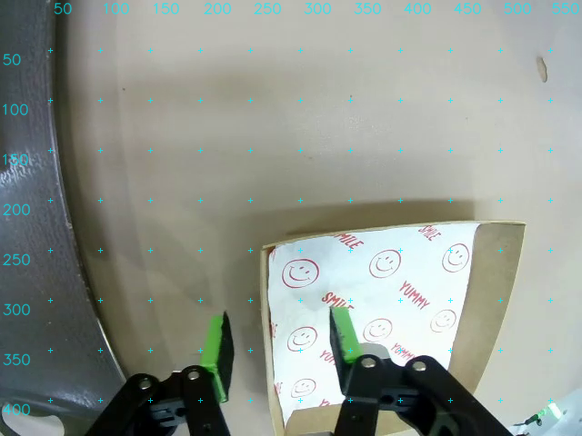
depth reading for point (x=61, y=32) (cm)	11.7
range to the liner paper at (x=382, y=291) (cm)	16.8
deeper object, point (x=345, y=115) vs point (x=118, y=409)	point (x=345, y=115)
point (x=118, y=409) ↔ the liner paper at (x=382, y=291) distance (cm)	13.7
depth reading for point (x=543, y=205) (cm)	17.6
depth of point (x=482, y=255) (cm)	16.4
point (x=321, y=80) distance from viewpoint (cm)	14.1
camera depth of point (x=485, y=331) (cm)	17.0
